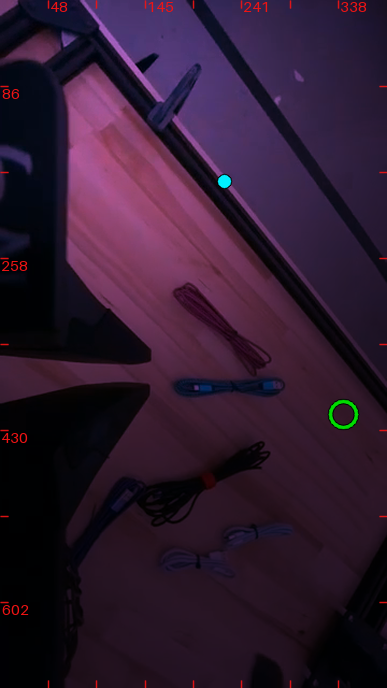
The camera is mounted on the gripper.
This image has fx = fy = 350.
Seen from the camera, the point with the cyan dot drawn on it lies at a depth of 48 cm.
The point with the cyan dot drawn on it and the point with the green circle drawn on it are 41 cm apart.
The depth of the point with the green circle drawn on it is 58 cm.
